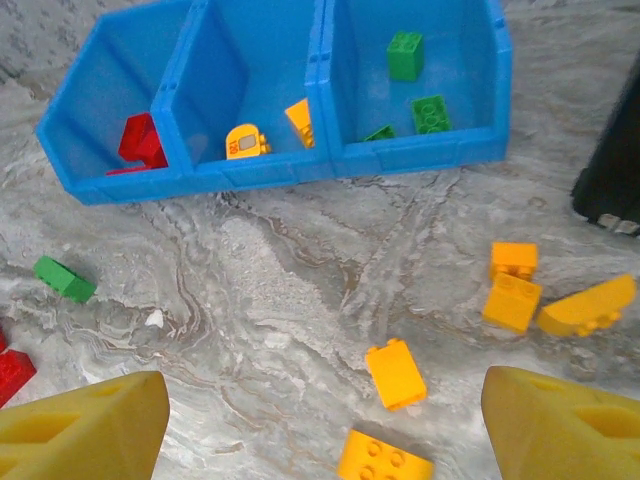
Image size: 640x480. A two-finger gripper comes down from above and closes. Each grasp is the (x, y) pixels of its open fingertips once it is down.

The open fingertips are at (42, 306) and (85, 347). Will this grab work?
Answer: No

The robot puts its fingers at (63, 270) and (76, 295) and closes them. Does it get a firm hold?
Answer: No

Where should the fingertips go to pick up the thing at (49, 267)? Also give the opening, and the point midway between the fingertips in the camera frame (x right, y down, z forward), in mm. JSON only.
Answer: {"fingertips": [[55, 299], [83, 266]], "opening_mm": 44, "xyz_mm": [-279, 47, 428]}

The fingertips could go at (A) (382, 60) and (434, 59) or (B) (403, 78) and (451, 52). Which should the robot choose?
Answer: A

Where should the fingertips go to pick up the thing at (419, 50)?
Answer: [[384, 61], [429, 66]]

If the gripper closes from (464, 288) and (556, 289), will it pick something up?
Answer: Yes

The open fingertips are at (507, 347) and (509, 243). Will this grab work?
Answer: Yes

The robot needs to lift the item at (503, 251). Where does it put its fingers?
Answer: [[473, 285], [550, 298]]

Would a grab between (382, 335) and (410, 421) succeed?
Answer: Yes

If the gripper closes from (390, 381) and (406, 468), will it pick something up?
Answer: No

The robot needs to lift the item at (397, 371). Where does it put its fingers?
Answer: [[364, 388], [428, 362]]

